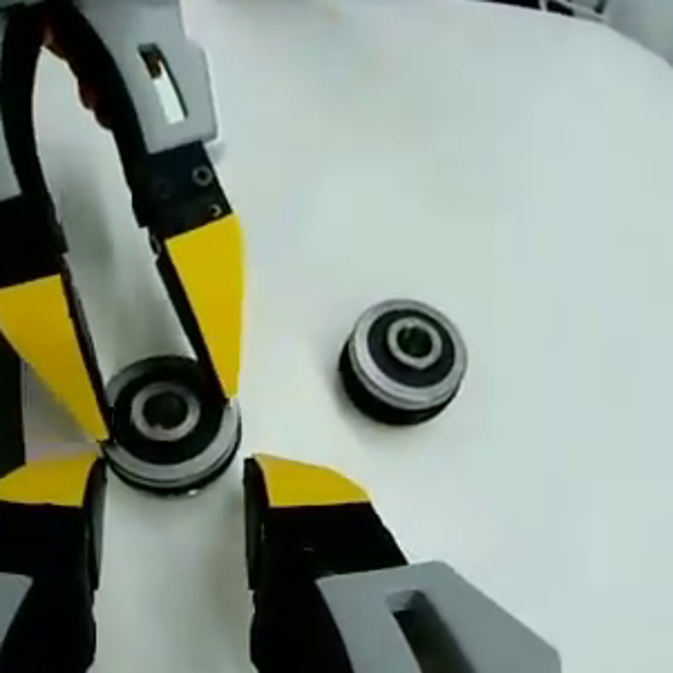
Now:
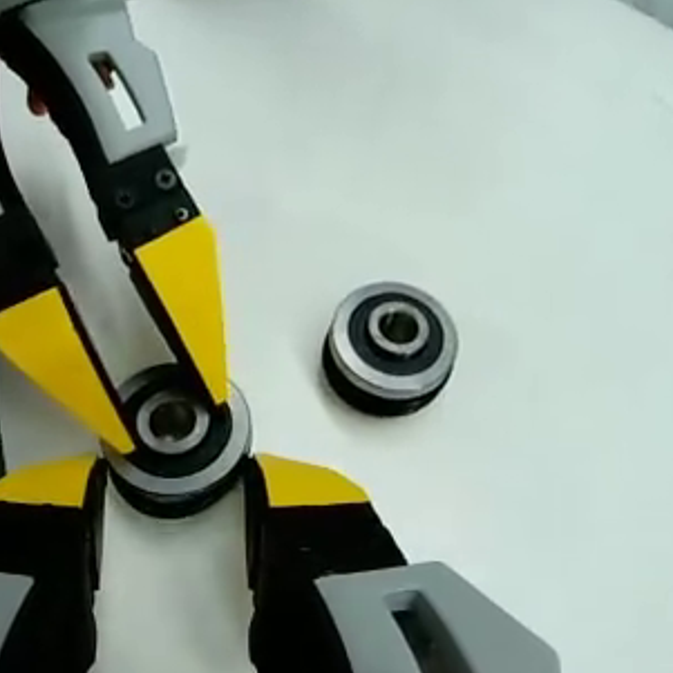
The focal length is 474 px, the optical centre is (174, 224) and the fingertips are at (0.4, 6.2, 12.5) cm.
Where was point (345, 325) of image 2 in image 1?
[365, 335]
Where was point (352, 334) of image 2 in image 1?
[371, 343]
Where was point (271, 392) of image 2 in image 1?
[284, 392]
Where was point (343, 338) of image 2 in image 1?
[362, 347]
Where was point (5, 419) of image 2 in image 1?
[22, 391]
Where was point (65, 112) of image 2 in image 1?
[109, 98]
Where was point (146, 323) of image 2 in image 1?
[165, 312]
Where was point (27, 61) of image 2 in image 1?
[76, 45]
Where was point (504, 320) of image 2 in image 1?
[511, 347]
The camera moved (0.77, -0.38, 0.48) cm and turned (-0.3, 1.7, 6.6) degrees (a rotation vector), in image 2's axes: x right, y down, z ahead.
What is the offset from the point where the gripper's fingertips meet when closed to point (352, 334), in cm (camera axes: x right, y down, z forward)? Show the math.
Same point in image 1: (371, 343)
Lens distortion: significant, but it mostly cancels in the depth
Corrected for the turn = (371, 343) rotated by (0.3, -1.7, -6.6) degrees = (367, 317)
Shift in y = 317 - 334 = -17 px
Pixels from centre = 317 - 224 = 93 px
Depth = (focal length · move down - pixels from centre · move ahead) / shift = (474 · (-0.38) - 93 · 0.48) / (-17) = (-180.12 - 44.64) / (-17) = -224.76 / (-17) = 13.2 cm
Right of the camera ≈ 5.3 cm
Down from the camera ≈ 3.3 cm
Offset = (right, down, depth) - fingertips = (5.3, 3.3, 13.2) - (0.4, 6.2, 12.5) = (4.9, -2.9, 0.7) cm
Would closing now pinch that exact spot? no
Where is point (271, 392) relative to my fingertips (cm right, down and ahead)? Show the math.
Same point in image 1: (284, 392)
Lens distortion: too large to triangulate
Depth ≈ 14.2 cm
Right of the camera ≈ 3.1 cm
Down from the camera ≈ 5.3 cm
Offset = (right, down, depth) - fingertips = (3.1, 5.3, 14.2) - (0.4, 6.2, 12.5) = (2.7, -0.9, 1.7) cm
Would closing now pinch that exact spot? no
